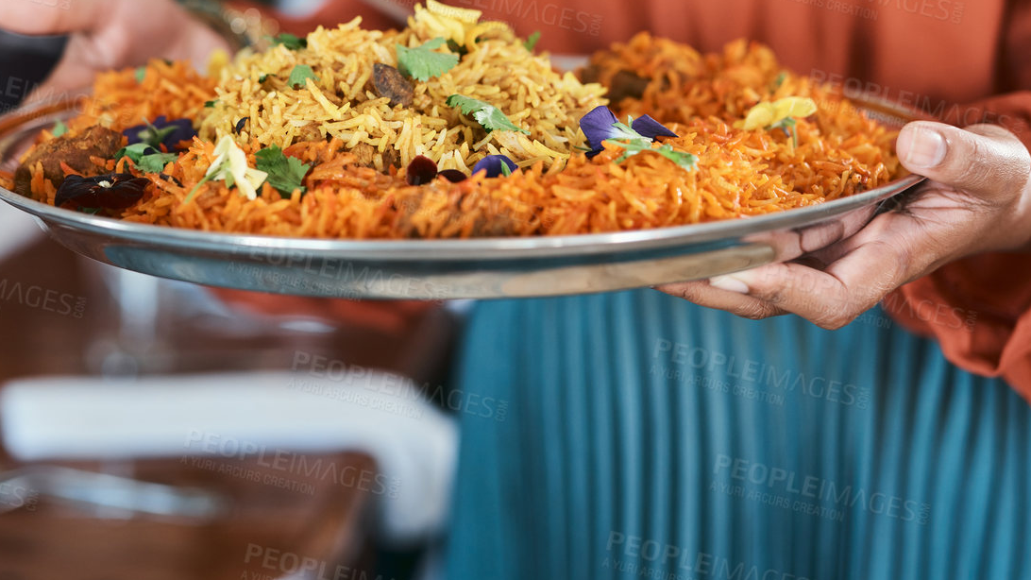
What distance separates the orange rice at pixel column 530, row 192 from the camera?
58.0cm
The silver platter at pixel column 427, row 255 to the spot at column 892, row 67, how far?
40.3cm
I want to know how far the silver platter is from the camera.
52.0cm
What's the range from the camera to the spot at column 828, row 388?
81.0cm
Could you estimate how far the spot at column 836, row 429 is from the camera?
80.6cm
